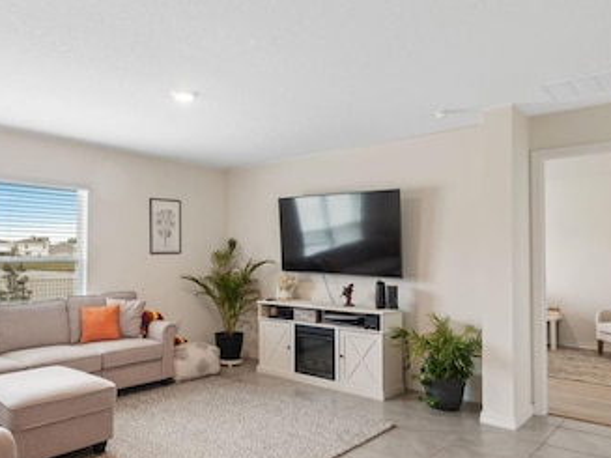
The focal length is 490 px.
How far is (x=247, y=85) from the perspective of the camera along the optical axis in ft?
11.0

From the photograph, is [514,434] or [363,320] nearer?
[514,434]

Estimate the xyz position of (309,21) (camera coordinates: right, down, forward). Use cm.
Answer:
(0, -102, 249)

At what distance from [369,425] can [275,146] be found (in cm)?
290

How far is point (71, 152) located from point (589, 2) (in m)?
4.51

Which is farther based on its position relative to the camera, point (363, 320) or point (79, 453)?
point (363, 320)

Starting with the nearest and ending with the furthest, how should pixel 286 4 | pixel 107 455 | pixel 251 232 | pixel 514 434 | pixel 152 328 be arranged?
1. pixel 286 4
2. pixel 107 455
3. pixel 514 434
4. pixel 152 328
5. pixel 251 232

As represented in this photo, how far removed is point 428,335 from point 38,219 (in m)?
3.92

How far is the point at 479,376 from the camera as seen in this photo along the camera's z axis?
453 centimetres

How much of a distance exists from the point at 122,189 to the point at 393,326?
3.28m

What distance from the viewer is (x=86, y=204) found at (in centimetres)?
507

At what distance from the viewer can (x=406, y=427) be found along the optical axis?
152 inches

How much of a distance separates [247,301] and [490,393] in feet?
10.0

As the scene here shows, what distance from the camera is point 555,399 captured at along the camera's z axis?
15.6 ft

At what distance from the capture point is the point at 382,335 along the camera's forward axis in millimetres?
4625

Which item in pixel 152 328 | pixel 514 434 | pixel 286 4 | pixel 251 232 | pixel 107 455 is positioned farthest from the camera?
pixel 251 232

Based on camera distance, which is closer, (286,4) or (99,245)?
(286,4)

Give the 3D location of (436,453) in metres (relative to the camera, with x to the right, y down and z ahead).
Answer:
(0.85, 1.51, 3.36)

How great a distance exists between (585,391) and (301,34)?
441 centimetres

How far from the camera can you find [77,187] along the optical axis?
497cm

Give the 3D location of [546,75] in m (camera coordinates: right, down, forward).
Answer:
(1.51, -0.97, 3.39)

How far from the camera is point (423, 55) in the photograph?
2990 mm

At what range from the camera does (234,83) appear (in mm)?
3306
